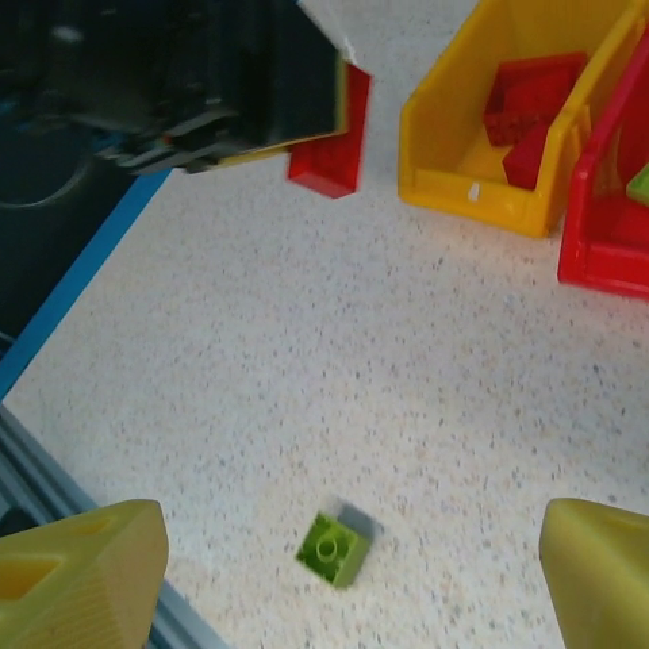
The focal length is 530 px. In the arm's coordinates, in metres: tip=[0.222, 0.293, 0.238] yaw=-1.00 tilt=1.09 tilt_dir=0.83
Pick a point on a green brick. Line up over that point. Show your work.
Green brick: at (334, 548)
Going straight down, the gripper lands at: (544, 617)
Error right in the picture ≈ -0.110 m
Error up in the picture ≈ 0.040 m
Picture right, in the arm's axes = (cos(yaw), sin(yaw)) = (cos(-1.00), sin(-1.00)) = (0.540, -0.841)
Picture up, in the arm's axes = (-sin(yaw), cos(yaw)) = (0.841, 0.540)
Move = error right × picture right + error up × picture up = -0.110 × (0.540, -0.841) + 0.040 × (0.841, 0.540) = (-0.026, 0.114) m
Target = tip + move = (0.222, 0.293) + (-0.026, 0.114) = (0.196, 0.407) m
Distance to move = √((-0.026)² + 0.114²) = 0.117 m
Already lined up (within 0.02 m)? 0.117 ≥ 0.02, so no
